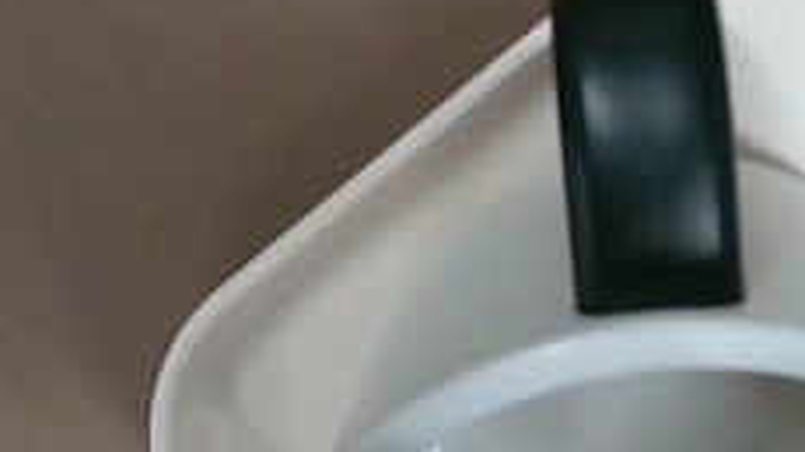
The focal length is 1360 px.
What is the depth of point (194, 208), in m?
0.212
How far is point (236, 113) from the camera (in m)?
0.207
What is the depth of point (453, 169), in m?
0.200
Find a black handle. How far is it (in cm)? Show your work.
Position in the image: (645, 99)
Edges: (561, 118), (729, 103)
Span in pixels = √((729 - 561)² + (118 - 103)²) = 169 px
Real span ≈ 1.5 cm
Distance = focal length · real span / span in pixels = 1360 · 1.5 / 169 = 12.1 cm
